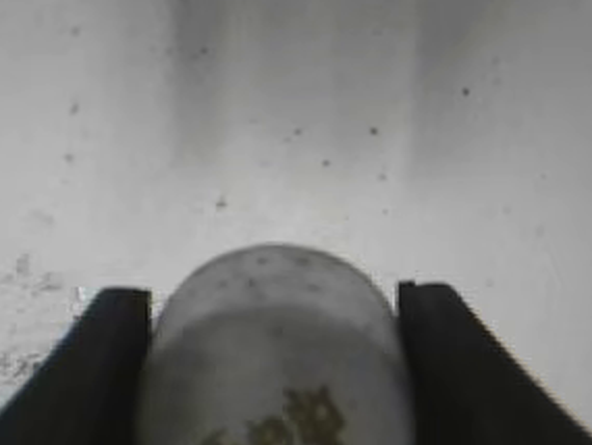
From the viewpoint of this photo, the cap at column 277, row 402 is 10.1 cm away.
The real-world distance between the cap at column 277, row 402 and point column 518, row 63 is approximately 6.6 cm.
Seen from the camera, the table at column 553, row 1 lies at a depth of 13.7 cm.
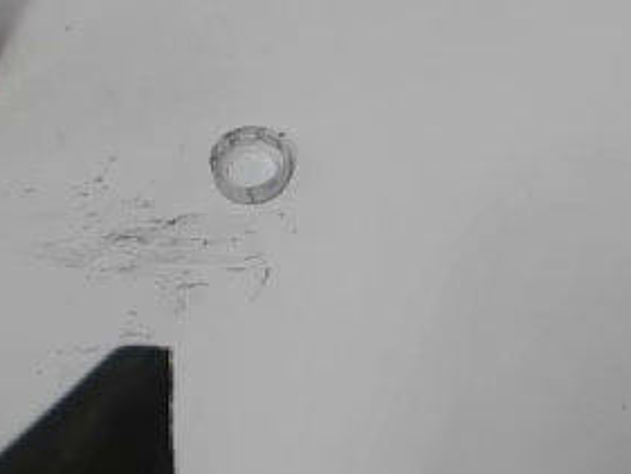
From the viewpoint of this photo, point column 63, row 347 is 40.0 cm away.
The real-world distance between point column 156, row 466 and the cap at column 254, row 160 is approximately 33.3 cm.
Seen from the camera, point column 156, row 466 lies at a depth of 11.2 cm.
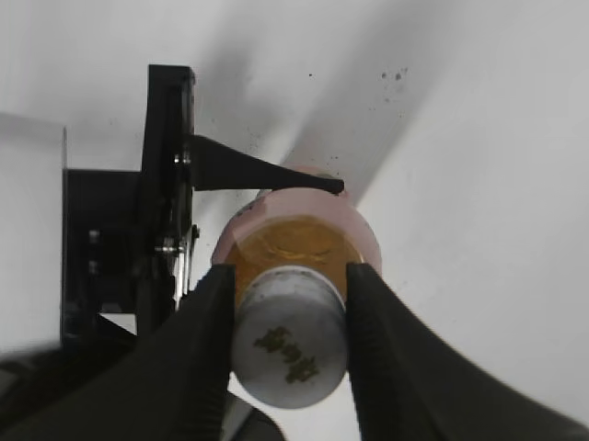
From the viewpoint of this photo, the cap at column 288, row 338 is 10.7 cm away.
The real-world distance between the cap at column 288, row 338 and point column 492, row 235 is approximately 25.8 cm.
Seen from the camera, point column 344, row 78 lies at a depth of 31.0 cm.
